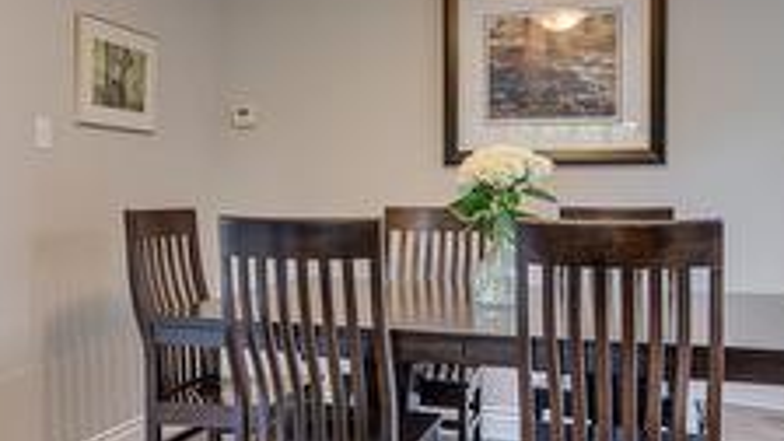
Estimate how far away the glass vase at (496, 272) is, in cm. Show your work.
Edges: (499, 237), (499, 308)
Physical size ≈ 21.5 cm
Size in pixels = 308 - 237 = 71 px
Focal length ≈ 840 px
Depth = focal length * physical size / size in pixels = 840 * 21.5 / 71 = 254.4 cm
